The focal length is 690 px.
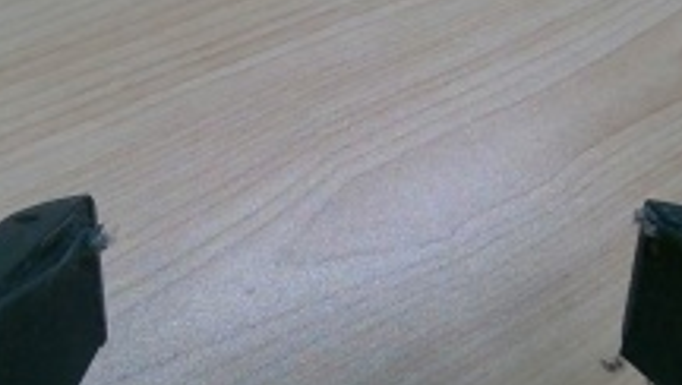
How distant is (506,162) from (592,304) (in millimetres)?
38

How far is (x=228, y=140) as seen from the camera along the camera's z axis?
155mm

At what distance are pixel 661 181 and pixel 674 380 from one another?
85 millimetres

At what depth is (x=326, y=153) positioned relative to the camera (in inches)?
6.15

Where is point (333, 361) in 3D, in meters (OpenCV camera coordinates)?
(-0.002, 0.031, 0.127)

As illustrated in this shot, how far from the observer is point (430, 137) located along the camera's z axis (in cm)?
16.3

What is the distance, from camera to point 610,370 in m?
0.13

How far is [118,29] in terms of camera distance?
17.1 centimetres

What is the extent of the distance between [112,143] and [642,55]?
5.53 inches

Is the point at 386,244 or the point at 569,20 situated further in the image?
the point at 569,20

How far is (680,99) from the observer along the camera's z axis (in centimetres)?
18.1

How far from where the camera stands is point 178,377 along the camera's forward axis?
0.400ft

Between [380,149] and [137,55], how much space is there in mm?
65

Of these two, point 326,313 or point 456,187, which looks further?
point 456,187

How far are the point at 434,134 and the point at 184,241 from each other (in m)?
0.06

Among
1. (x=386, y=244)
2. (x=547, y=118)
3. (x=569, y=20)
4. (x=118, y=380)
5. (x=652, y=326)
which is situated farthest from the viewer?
(x=569, y=20)

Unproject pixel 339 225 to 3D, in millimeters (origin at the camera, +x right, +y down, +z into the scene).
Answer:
(-1, 7, 145)

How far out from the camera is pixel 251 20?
0.590ft

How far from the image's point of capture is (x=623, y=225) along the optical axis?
0.507 ft

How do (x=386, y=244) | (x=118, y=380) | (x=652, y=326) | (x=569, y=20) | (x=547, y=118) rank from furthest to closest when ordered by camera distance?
(x=569, y=20)
(x=547, y=118)
(x=386, y=244)
(x=118, y=380)
(x=652, y=326)

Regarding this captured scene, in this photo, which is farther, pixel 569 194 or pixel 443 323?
pixel 569 194

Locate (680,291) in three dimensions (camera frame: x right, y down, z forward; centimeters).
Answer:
(4.2, 1.2, 8.8)

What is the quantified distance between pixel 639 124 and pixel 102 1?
0.14 m
